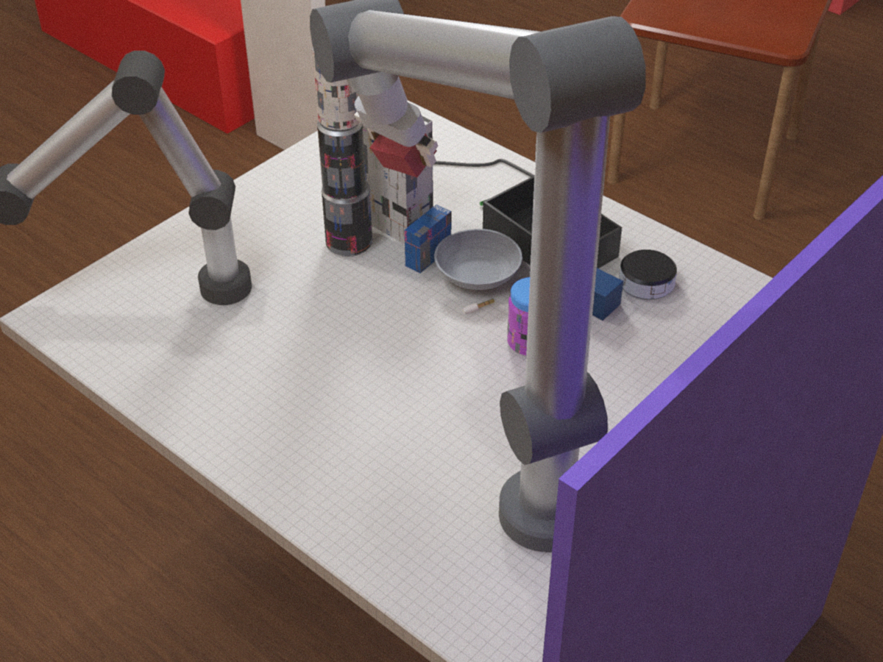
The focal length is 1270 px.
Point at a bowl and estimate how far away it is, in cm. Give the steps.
Pixel: (477, 258)
Edge pixels: (435, 259), (521, 259)
Apparent size = 521 - 435 = 86 px
Real size ≈ 13.1 cm
Depth = focal length * real size / apparent size = 1270 * 13.1 / 86 = 193.5 cm
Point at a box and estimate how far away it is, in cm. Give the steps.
Pixel: (426, 237)
Edge pixels: (406, 266), (443, 207)
Apparent size = sqrt((443 - 406)^2 + (266 - 207)^2) = 70 px
Real size ≈ 10.6 cm
Depth = focal length * real size / apparent size = 1270 * 10.6 / 70 = 192.3 cm
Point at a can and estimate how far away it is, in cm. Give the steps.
Pixel: (348, 224)
Edge pixels: (324, 221), (371, 217)
Apparent size = sqrt((371 - 324)^2 + (221 - 217)^2) = 47 px
Real size ≈ 7.2 cm
Depth = focal length * real size / apparent size = 1270 * 7.2 / 47 = 194.6 cm
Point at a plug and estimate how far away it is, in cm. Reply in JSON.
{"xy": [476, 307], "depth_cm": 188.6}
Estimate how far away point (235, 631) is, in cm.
227.9
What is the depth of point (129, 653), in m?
2.246
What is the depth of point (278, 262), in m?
1.979
